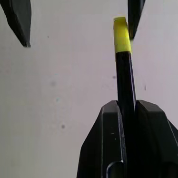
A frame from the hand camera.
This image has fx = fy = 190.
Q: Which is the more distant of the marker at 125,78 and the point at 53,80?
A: The point at 53,80.
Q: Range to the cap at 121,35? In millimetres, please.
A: 110mm.
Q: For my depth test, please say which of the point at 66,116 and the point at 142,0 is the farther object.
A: The point at 66,116.
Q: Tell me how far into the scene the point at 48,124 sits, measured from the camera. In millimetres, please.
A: 181mm.
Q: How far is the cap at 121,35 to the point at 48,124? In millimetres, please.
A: 112mm.
